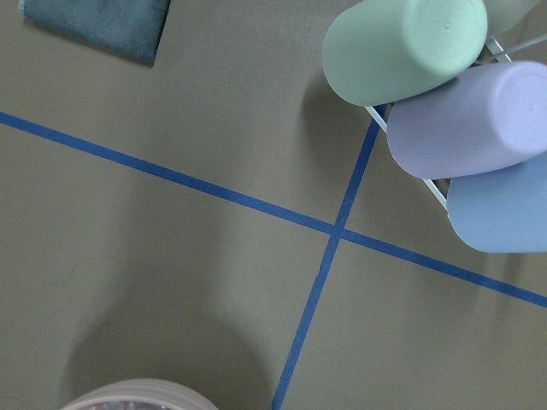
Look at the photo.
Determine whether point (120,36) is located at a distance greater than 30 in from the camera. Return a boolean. false
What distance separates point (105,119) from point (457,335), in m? 0.394 m
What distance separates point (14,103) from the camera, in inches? 14.4 in
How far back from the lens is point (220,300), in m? 0.377 m
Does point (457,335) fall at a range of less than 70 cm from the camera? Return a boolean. true
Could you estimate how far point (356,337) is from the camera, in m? 0.382 m
